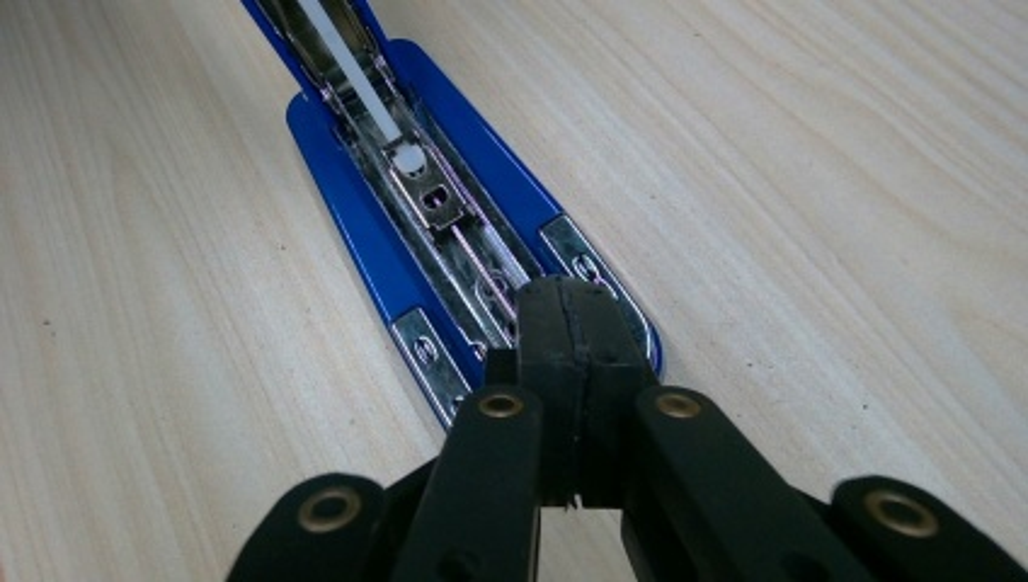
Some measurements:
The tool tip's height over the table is 29 millimetres.
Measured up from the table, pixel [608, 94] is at 0 millimetres.
